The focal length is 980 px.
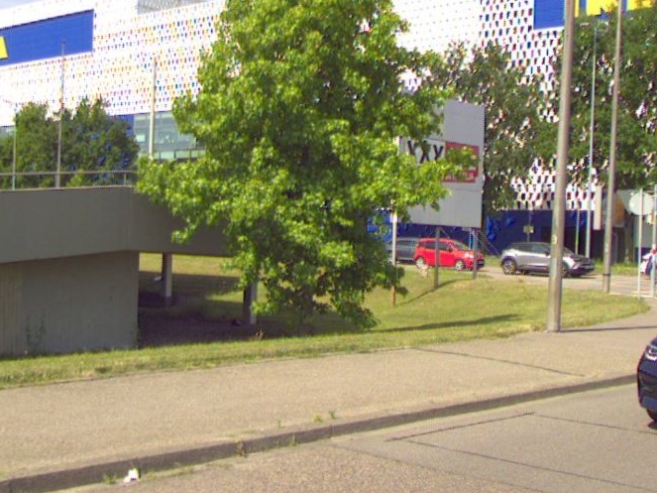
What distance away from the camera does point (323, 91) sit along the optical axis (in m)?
19.2

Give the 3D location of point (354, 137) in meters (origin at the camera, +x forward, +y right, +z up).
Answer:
(18.21, 0.42, 1.91)

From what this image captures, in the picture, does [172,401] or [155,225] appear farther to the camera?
[155,225]

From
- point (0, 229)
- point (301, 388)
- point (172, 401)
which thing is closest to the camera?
point (172, 401)

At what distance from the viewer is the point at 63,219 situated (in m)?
18.2

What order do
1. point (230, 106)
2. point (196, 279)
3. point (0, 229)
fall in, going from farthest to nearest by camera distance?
1. point (196, 279)
2. point (230, 106)
3. point (0, 229)

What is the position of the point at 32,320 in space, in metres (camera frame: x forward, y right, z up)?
(18.63, -5.80, -1.41)

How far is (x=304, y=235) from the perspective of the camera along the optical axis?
61.5 ft

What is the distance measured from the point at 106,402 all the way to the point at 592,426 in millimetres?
4174

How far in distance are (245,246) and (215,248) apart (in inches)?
117

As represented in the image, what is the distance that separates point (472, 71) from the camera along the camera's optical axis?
272 ft

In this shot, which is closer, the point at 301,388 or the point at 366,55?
the point at 301,388

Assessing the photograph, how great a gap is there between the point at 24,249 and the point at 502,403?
34.7 ft

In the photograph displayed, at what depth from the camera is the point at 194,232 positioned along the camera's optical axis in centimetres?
2105

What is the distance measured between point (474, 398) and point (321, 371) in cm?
168

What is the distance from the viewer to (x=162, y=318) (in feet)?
101

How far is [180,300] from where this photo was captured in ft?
126

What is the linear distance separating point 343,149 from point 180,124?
12.0 feet

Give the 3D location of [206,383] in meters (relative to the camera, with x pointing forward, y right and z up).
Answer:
(9.29, -1.17, -1.25)

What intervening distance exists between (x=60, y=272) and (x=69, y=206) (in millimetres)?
1543

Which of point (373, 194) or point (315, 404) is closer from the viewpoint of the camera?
point (315, 404)

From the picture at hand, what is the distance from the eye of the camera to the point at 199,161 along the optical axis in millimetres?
18820

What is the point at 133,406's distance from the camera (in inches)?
311
